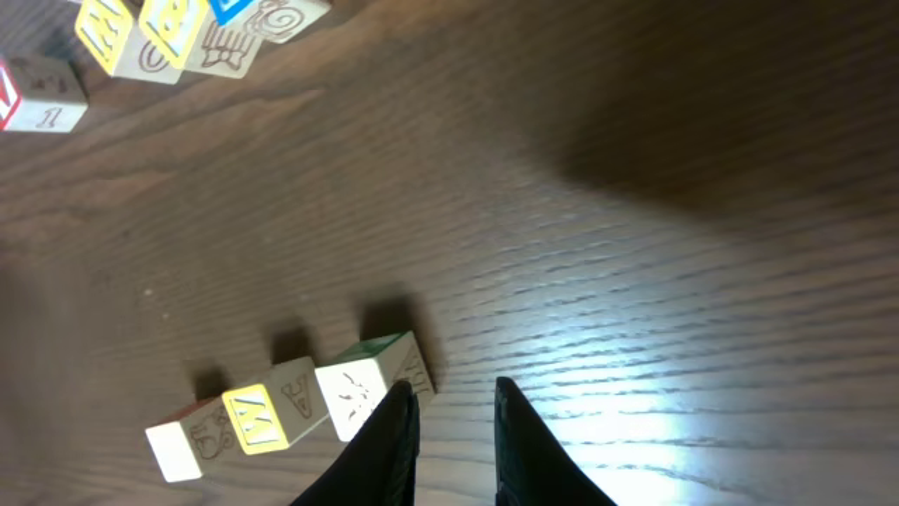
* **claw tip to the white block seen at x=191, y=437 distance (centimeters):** 19
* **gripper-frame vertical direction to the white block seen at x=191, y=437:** down
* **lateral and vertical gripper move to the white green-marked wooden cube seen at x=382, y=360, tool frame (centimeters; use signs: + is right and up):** [-2, -3]
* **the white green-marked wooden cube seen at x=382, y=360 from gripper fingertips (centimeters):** 7
